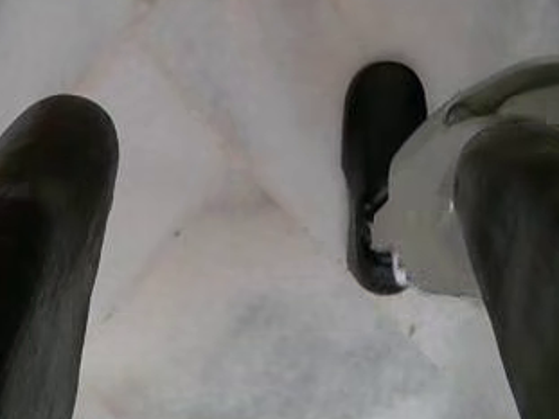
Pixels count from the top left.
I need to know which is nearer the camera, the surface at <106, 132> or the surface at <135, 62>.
surface at <106, 132>
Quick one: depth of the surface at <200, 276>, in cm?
63.7
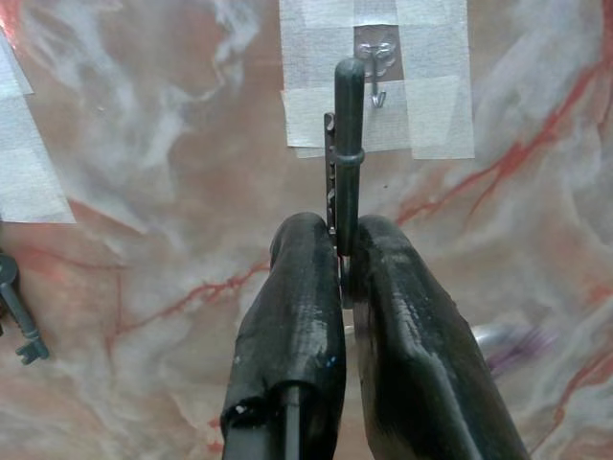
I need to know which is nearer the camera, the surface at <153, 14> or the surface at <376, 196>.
surface at <153, 14>
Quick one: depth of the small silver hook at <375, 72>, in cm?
18.6
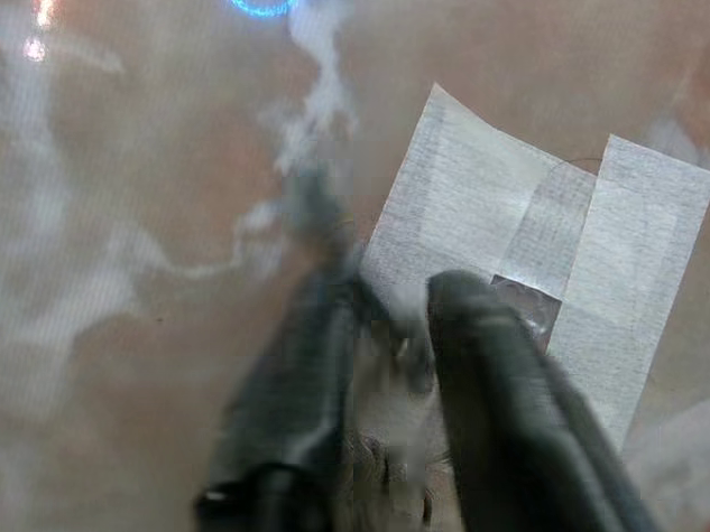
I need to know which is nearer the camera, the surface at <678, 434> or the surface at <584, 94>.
surface at <584, 94>
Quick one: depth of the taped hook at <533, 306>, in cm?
12.4
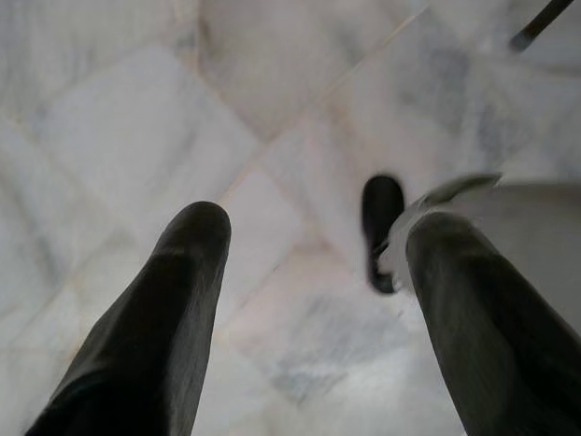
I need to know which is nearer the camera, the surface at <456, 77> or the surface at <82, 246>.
surface at <456, 77>
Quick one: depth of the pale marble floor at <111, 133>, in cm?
63.4
